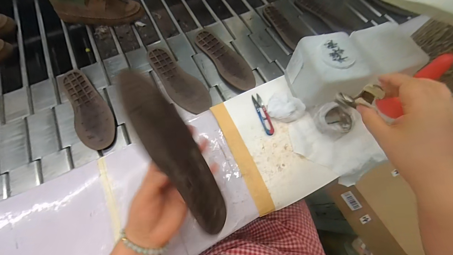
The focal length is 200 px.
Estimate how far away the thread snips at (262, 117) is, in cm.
44.4
